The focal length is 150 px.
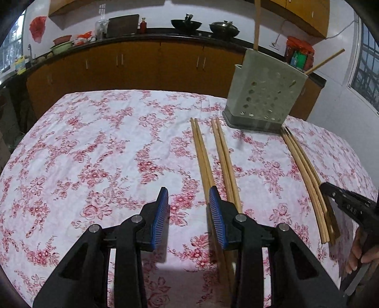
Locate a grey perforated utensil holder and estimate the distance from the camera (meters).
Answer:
(263,95), 0.210 meters

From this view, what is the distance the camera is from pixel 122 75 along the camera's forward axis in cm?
118.7

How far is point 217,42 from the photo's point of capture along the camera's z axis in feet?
3.235

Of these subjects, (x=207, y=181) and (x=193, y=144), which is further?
(x=193, y=144)

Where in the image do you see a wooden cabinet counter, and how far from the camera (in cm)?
(142,59), 108.6 cm

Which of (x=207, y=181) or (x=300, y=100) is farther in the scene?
(x=300, y=100)

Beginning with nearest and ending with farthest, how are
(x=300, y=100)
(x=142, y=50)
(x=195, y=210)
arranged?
(x=195, y=210), (x=142, y=50), (x=300, y=100)

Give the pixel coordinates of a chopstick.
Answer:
[324, 61]

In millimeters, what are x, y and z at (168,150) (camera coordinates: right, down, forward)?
(-27, -5, 197)

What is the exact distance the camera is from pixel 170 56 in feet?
3.568

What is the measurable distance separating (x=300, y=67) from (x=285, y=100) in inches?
78.32

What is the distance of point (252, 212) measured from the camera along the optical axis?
0.147 m

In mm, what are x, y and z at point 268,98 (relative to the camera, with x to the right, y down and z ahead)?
(139, -96, 215)

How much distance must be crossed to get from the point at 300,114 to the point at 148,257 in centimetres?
211.0

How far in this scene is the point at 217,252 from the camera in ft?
0.375

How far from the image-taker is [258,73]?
18.0cm

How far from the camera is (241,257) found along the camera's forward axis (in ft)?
0.170

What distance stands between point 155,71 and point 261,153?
4.290ft

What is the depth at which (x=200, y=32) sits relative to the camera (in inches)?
49.95

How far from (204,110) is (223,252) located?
250mm
